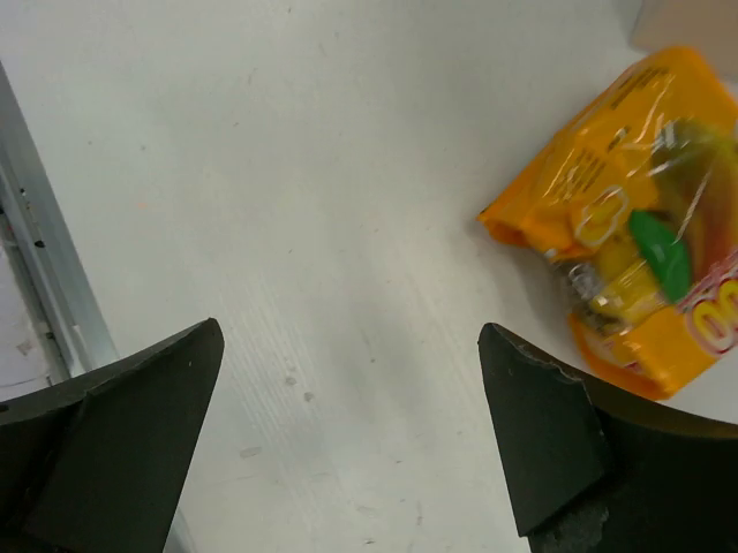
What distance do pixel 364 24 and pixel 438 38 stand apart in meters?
0.052

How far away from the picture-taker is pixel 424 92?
307 mm

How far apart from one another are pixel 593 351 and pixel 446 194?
0.133m

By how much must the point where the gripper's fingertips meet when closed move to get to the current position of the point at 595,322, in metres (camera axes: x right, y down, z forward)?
(0.125, 0.004, 0.087)

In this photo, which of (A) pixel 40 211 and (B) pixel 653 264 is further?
(A) pixel 40 211

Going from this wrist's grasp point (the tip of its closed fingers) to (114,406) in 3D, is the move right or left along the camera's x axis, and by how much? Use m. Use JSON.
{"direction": "left", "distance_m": 0.043}

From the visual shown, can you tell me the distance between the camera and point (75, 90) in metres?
0.313

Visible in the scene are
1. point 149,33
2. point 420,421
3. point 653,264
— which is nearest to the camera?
point 653,264

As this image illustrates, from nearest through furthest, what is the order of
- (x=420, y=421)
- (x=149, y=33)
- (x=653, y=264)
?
(x=653, y=264) → (x=420, y=421) → (x=149, y=33)

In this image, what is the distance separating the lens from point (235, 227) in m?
0.303

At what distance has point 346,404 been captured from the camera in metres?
0.294

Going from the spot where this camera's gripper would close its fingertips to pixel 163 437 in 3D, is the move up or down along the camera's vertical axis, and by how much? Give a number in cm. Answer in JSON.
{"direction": "down", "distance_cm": 2.0}

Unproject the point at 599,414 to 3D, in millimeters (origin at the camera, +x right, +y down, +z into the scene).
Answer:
(39, 22, 77)

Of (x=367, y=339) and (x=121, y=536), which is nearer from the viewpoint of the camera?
(x=121, y=536)

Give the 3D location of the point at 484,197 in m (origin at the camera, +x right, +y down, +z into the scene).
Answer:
(0.077, -0.057, 0.301)

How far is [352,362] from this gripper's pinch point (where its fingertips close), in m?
0.150

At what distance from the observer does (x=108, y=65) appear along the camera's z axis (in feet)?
1.029

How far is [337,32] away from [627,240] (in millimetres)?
232

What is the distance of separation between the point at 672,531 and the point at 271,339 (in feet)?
0.851

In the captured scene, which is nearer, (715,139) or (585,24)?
(715,139)

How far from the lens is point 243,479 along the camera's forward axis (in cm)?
29.2

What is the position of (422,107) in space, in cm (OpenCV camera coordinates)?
(3.6, -12.0, 30.6)

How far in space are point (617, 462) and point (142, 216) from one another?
0.314 metres

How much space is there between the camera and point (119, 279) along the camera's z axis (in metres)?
0.303

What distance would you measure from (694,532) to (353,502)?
0.261 m

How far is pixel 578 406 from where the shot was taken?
82mm

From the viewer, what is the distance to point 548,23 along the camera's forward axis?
308 mm
